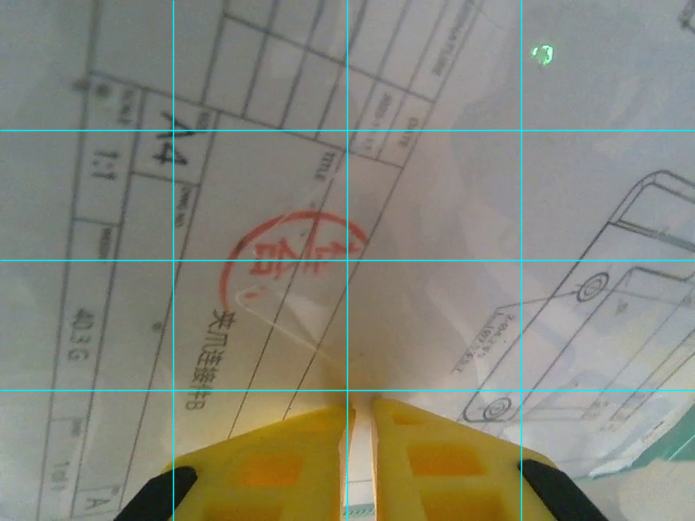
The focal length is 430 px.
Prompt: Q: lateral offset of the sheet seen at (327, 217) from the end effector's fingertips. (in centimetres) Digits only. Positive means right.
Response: -0.4

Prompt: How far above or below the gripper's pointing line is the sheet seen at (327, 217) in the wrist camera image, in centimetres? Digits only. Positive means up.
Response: +5.1

